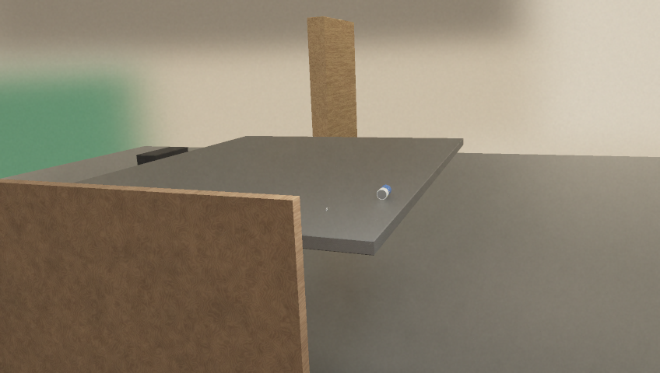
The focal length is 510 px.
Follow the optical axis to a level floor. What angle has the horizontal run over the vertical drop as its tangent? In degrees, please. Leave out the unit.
77
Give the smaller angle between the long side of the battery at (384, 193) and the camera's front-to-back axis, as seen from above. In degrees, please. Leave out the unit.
19
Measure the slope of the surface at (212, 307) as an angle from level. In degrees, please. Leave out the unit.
90
